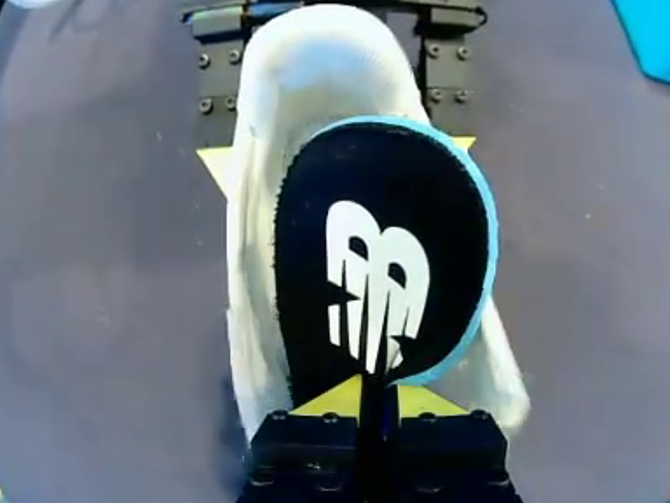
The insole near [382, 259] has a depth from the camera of 107 mm.
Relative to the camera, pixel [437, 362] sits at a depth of 101 mm.
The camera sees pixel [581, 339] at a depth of 189 mm.
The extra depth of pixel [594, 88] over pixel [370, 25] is 117 mm.
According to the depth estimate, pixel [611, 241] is 192 mm from the camera.
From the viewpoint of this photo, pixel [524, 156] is 195 mm away.
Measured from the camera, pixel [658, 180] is 192 mm away.
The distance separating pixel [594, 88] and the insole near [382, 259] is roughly 226 mm.
